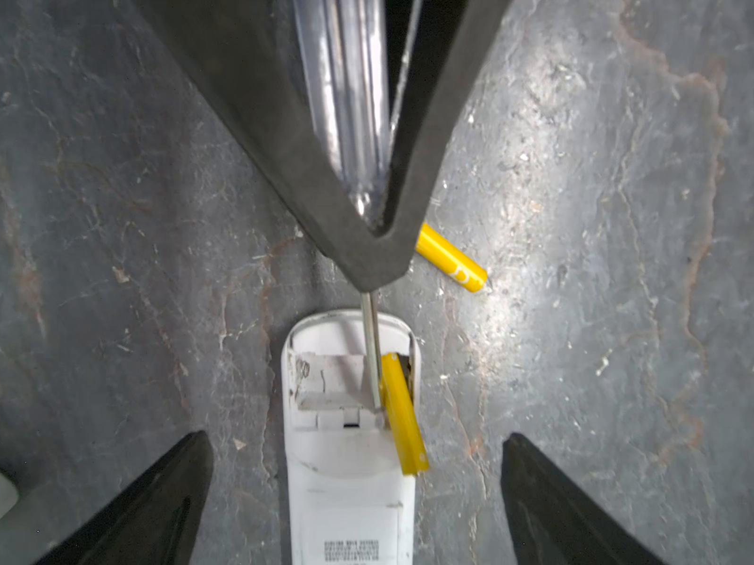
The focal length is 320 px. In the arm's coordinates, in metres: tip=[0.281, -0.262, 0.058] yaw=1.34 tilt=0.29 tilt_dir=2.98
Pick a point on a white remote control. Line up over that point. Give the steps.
White remote control: at (348, 493)
Spot straight below the gripper: (352, 390)
Gap right in the image ≈ -0.001 m
Gap up in the image ≈ -0.042 m
Image right, in the arm's axes = (cos(yaw), sin(yaw)) = (cos(1.34), sin(1.34)) = (0.229, 0.973)
Image up, in the arm's axes = (-sin(yaw), cos(yaw)) = (-0.973, 0.229)
Move = gap right * image right + gap up * image up = -0.001 * (0.229, 0.973) + (-0.042) * (-0.973, 0.229) = (0.041, -0.011) m
New position = tip + move = (0.281, -0.262) + (0.041, -0.011) = (0.322, -0.273) m
Distance to move = sqrt(0.041^2 + (-0.011)^2) = 0.042 m
Lined up before moving (within 0.02 m)? 0.042 >= 0.02, so no
